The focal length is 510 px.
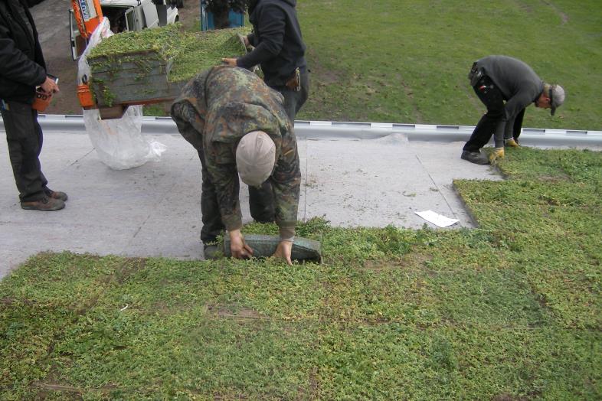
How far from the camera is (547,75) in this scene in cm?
995

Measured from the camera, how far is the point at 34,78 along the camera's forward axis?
382cm

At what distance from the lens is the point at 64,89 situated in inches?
365

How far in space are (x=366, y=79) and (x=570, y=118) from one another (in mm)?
3529

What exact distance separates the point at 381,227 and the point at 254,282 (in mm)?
1395

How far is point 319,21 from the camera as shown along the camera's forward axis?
12.7m

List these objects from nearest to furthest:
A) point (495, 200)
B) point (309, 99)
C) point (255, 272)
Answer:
1. point (255, 272)
2. point (495, 200)
3. point (309, 99)

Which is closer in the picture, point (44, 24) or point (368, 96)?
point (368, 96)

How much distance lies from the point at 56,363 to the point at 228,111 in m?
1.49

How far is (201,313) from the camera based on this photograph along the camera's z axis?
2.76 meters

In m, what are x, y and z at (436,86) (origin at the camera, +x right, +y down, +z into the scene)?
(2.48, -2.09, 9.40)

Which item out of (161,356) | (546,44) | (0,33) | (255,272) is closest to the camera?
(161,356)

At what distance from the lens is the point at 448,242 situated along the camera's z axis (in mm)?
3631

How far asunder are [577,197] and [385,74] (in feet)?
19.4

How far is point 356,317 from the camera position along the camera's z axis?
9.11ft

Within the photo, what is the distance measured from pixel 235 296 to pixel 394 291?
93 centimetres

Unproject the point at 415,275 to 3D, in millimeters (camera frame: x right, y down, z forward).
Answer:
(709, 467, 3174)

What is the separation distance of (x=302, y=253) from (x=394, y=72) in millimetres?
7322

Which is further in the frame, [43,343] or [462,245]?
[462,245]

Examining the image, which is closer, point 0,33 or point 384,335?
point 384,335

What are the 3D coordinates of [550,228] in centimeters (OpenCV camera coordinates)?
(186, 21, 382)

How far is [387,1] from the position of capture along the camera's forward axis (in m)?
14.9

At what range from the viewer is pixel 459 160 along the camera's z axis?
18.1 feet
